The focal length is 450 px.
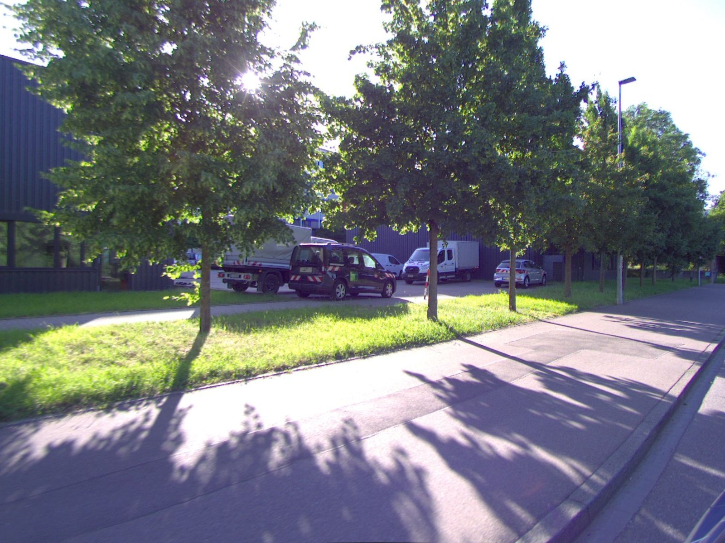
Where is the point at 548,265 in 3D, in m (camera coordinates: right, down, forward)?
(11.53, -0.37, 27.51)

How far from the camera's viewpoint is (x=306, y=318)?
9.89 metres

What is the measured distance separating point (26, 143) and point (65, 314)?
353 inches

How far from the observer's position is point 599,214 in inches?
560

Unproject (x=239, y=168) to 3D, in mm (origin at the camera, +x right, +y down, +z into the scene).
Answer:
(-1783, -1443, 6612)

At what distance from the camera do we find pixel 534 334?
362 inches

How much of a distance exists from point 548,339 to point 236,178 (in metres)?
6.40

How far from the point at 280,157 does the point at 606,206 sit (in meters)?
11.9

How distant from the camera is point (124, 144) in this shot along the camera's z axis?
6693mm

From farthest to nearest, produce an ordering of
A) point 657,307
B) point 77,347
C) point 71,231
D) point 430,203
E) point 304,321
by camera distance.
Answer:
point 657,307 > point 304,321 > point 430,203 > point 71,231 > point 77,347

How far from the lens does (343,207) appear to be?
31.8 feet

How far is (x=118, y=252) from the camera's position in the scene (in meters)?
6.52

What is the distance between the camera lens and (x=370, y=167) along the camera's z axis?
307 inches

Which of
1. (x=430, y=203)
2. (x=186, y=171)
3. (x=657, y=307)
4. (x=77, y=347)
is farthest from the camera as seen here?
(x=657, y=307)

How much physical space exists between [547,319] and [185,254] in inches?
357

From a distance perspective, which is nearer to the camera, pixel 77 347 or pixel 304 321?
pixel 77 347

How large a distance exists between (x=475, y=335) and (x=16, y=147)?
53.5 ft

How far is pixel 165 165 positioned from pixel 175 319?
3957mm

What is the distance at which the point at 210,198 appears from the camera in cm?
644

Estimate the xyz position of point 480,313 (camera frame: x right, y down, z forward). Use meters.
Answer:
(3.07, 1.05, 11.56)

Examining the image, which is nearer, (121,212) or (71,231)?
(121,212)

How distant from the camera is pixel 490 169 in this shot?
7952 millimetres

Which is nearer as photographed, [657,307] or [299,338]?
[299,338]
